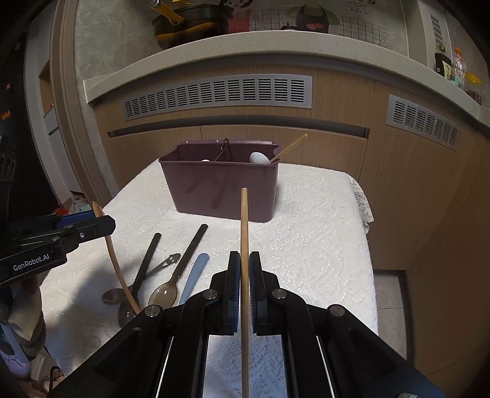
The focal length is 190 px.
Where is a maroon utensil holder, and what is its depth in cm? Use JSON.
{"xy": [220, 187], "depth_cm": 27.7}
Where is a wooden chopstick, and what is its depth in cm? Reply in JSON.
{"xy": [244, 233], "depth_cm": 14.3}
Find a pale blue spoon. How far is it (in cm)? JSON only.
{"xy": [193, 279], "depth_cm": 22.2}
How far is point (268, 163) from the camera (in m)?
0.24
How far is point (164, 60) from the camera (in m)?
0.35
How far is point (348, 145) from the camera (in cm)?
39.5
